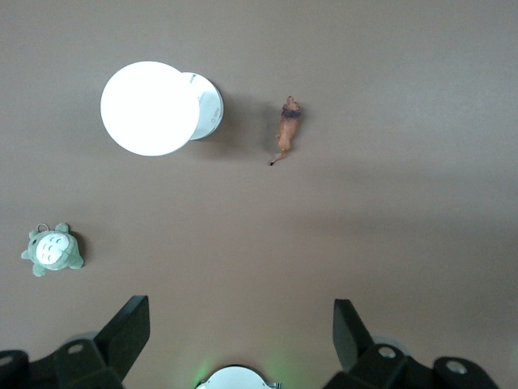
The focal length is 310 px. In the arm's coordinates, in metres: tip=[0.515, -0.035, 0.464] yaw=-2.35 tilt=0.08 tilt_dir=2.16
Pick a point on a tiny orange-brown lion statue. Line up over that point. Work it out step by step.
Tiny orange-brown lion statue: at (290, 115)
Going straight down, the gripper lands at: (260, 190)
Error right in the image ≈ 0.056 m
Error up in the image ≈ 0.140 m
Image right, in the arm's axes = (cos(yaw), sin(yaw)) = (cos(-2.35), sin(-2.35)) = (-0.703, -0.711)
Image up, in the arm's axes = (-sin(yaw), cos(yaw)) = (0.711, -0.703)
Move = error right · image right + error up · image up = 0.056 · (-0.703, -0.711) + 0.140 · (0.711, -0.703) = (0.060, -0.138) m
Goal = tip + move = (0.515, -0.035) + (0.060, -0.138) = (0.575, -0.173) m
Length of the move = √(0.060² + (-0.138)²) = 0.150 m
Lined up already (within 0.02 m)? 0.150 ≥ 0.02, so no
